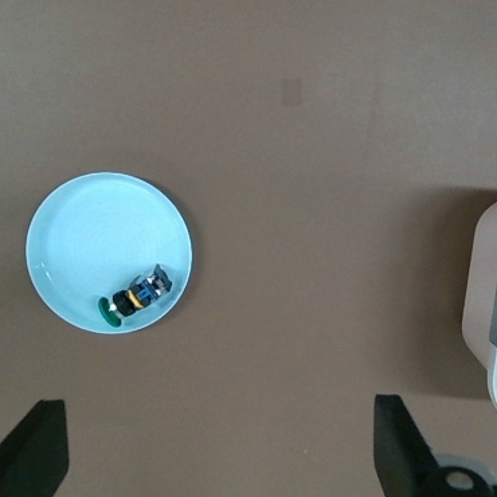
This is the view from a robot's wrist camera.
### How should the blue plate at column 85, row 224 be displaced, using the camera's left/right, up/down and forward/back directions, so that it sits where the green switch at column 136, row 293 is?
right 6.3 cm, down 7.4 cm, back 2.1 cm

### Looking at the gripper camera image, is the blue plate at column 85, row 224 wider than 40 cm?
no

